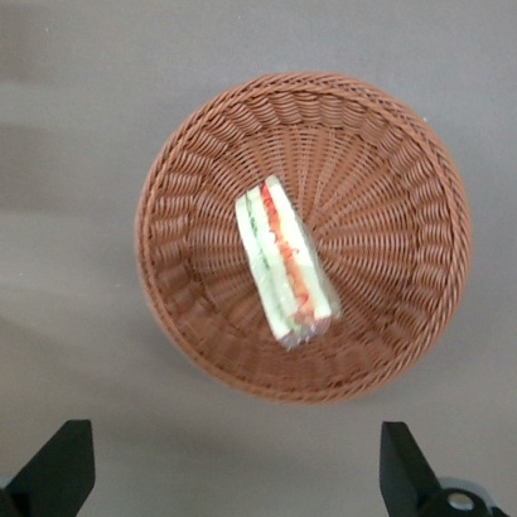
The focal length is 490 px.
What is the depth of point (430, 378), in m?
0.500
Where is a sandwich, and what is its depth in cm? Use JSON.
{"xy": [284, 265], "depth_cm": 38.9}
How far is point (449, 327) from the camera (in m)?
0.488
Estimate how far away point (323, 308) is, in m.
0.368
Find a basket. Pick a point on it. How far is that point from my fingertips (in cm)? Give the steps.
Where the fingertips would meet: pixel (240, 428), depth ~ 16.3 cm
Basket: pixel (400, 177), depth ~ 45.6 cm
Forward = object depth - fingertip depth = 45.6 - 16.3 = 29.3 cm
Right of the fingertips ~ 12.7 cm
Down from the fingertips ~ -14.0 cm
Distance = sqrt(forward**2 + right**2 + down**2) = sqrt(29.3**2 + 12.7**2 + (-14.0)**2) = 34.9 cm
